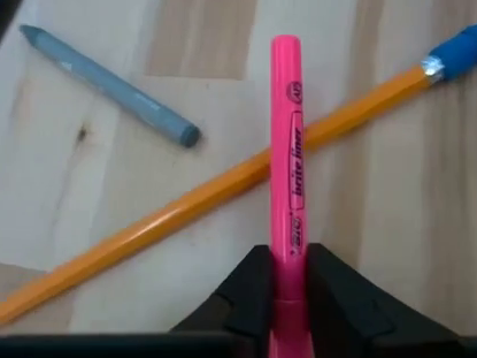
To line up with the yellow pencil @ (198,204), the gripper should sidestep left.
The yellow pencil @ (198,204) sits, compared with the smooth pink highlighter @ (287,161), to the left in the photo.
